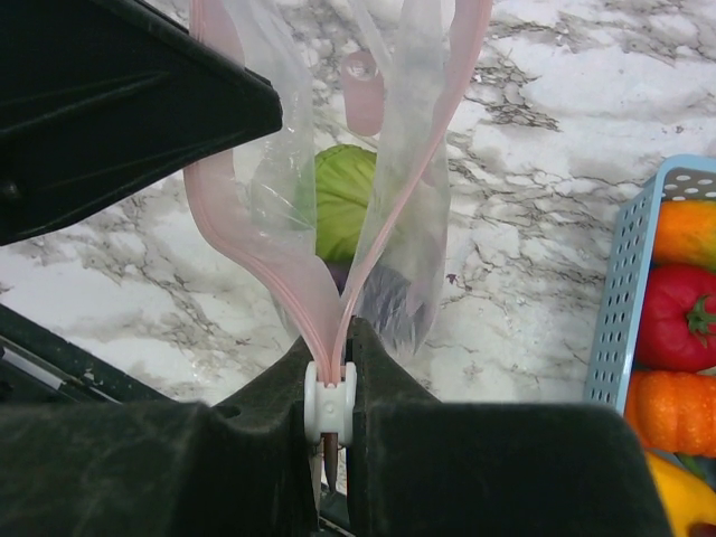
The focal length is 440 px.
### Which side, right or left, should the arm veer to avoid clipping the light-blue basket at column 685, row 176?
left

### Is the light-blue basket at column 685, row 176 neither right of the centre nor in the exact middle of the photo?
no

